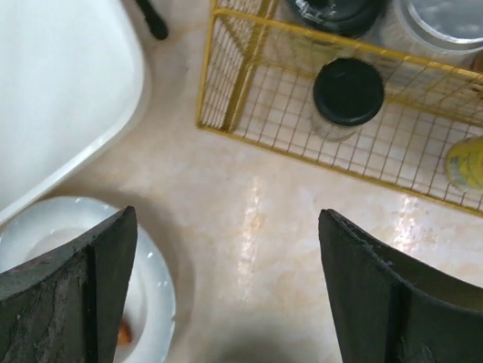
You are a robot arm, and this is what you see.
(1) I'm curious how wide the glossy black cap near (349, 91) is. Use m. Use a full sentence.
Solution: From the image, the width of the glossy black cap near (349, 91) is estimated at 0.041 m.
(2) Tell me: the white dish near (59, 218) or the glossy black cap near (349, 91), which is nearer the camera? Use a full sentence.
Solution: Checking the white dish near (59, 218) against the glossy black cap near (349, 91), the one with less depth is the glossy black cap.
